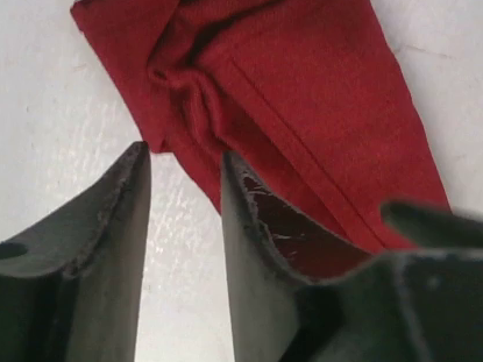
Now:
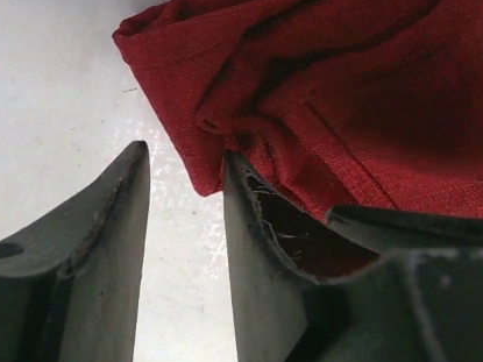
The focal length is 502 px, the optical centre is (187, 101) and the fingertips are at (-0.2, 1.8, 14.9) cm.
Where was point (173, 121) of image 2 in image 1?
[126, 77]
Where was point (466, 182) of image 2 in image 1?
[358, 124]
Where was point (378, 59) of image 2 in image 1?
[284, 18]
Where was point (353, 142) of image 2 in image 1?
[269, 93]
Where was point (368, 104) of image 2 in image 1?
[277, 56]
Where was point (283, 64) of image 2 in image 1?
[211, 23]
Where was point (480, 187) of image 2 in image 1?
[369, 128]
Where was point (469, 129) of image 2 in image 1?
[355, 76]
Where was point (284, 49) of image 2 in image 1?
[211, 10]
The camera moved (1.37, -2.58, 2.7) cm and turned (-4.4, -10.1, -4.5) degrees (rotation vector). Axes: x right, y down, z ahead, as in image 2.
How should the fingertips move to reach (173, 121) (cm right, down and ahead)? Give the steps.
In image 1: (126, 77)
Lens distortion: small
Without the rotation = (126, 77) rotated by (4.4, 10.1, 4.5) degrees = (218, 37)
Parallax in y = 37 - 121 = -84 px
Pixels from centre = 37 - 101 = -64 px
Depth = (focal length × move down - pixels from centre × move ahead) / parallax = (502 × (-2.58) - (-64) × 2.7) / (-84) = (-1295.16 - (-172.8)) / (-84) = -1122.36 / (-84) = 13.4 cm
Right of the camera = (x - centre x) × depth / focal length = (173 - 187) × 13.4 / 502 = -0.4 cm
Down from the camera = (y - centre y) × depth / focal length = (121 - 101) × 13.4 / 502 = 0.5 cm
Offset = (right, down, depth) - fingertips = (-0.4, 0.5, 13.4) - (-0.2, 1.8, 14.9) = (-0.2, -1.3, -1.5) cm
If I closed now, would that point be between the fingertips? no
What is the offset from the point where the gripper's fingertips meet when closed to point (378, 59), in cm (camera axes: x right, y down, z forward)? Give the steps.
In image 1: (284, 18)
Lens distortion: small
Without the rotation = (284, 18) rotated by (4.4, 10.1, 4.5) degrees = (391, -16)
Parallax in y = -16 - 59 = -75 px
Pixels from centre = -16 - 101 = -117 px
Depth = (focal length × move down - pixels from centre × move ahead) / parallax = (502 × (-2.58) - (-117) × 2.7) / (-75) = (-1295.16 - (-315.9)) / (-75) = -979.26 / (-75) = 13.1 cm
Right of the camera = (x - centre x) × depth / focal length = (378 - 187) × 13.1 / 502 = 5.0 cm
Down from the camera = (y - centre y) × depth / focal length = (59 - 101) × 13.1 / 502 = -1.1 cm
Offset = (right, down, depth) - fingertips = (5.0, -1.1, 13.1) - (-0.2, 1.8, 14.9) = (5.2, -2.9, -1.8) cm
If I closed now, would that point be between the fingertips? no
